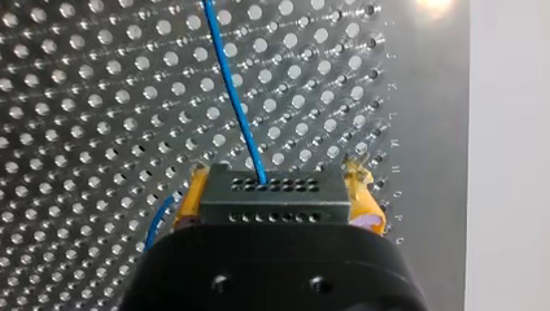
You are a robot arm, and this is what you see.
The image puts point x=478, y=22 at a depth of 28.5 cm.
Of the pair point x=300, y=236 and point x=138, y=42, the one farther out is point x=138, y=42.
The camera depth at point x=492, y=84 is 30.7 cm.
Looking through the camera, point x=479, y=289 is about 37.5 cm away.
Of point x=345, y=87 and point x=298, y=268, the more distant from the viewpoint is point x=345, y=87.
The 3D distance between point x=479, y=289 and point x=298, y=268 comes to 36.5 cm.
